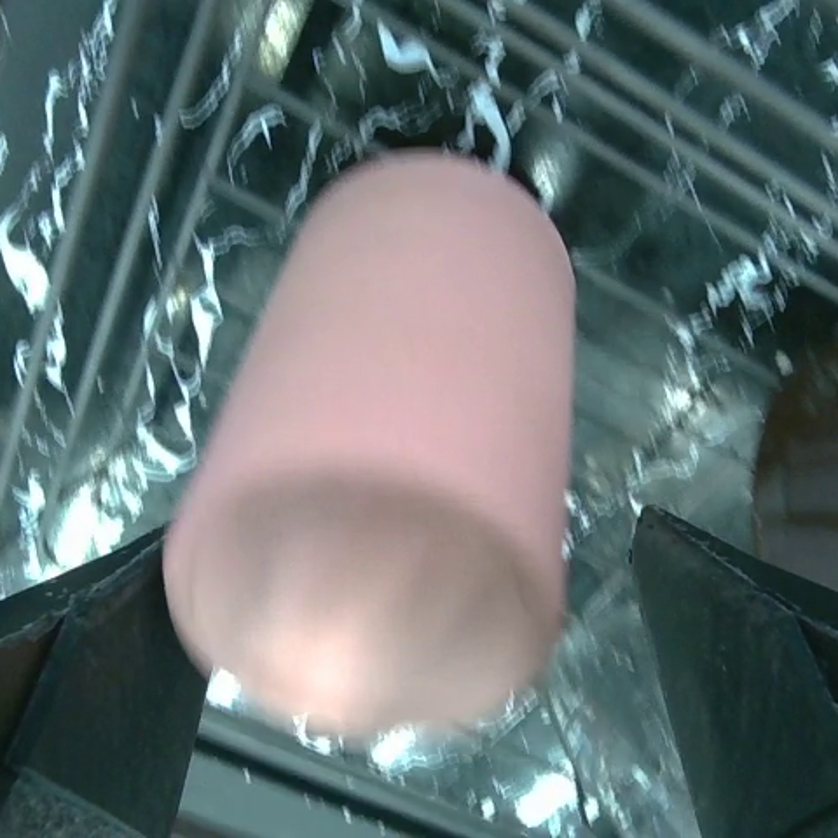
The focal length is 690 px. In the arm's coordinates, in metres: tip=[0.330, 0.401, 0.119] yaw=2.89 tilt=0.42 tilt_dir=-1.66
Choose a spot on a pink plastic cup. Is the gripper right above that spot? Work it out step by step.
Pink plastic cup: at (400, 463)
Where the gripper would land: (428, 515)
Gap right in the picture: about 0.001 m
Gap up in the picture: about 0.037 m
Picture right, in the arm's axes = (cos(yaw), sin(yaw)) = (cos(2.89), sin(2.89)) = (-0.969, 0.249)
Picture up, in the arm's axes = (-sin(yaw), cos(yaw)) = (-0.249, -0.969)
Move = gap right * picture right + gap up * picture up = 0.001 * (-0.969, 0.249) + 0.037 * (-0.249, -0.969) = (-0.010, -0.036) m
New position = tip + move = (0.330, 0.401) + (-0.010, -0.036) = (0.320, 0.365) m
Distance to move = sqrt((-0.010)^2 + (-0.036)^2) = 0.037 m
Lined up (within 0.02 m)? 0.037 >= 0.02, so no
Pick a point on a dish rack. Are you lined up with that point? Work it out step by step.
Dish rack: at (756, 173)
Where the gripper would land: (428, 515)
Gap right in the picture: about 0.095 m
Gap up in the picture: about 0.060 m
Picture right, in the arm's axes = (cos(yaw), sin(yaw)) = (cos(2.89), sin(2.89)) = (-0.969, 0.249)
Picture up, in the arm's axes = (-sin(yaw), cos(yaw)) = (-0.249, -0.969)
Move = gap right * picture right + gap up * picture up = 0.095 * (-0.969, 0.249) + 0.060 * (-0.249, -0.969) = (-0.107, -0.034) m
New position = tip + move = (0.330, 0.401) + (-0.107, -0.034) = (0.223, 0.367) m
Distance to move = sqrt((-0.107)^2 + (-0.034)^2) = 0.112 m
Lined up (within 0.02 m)? 0.112 >= 0.02, so no
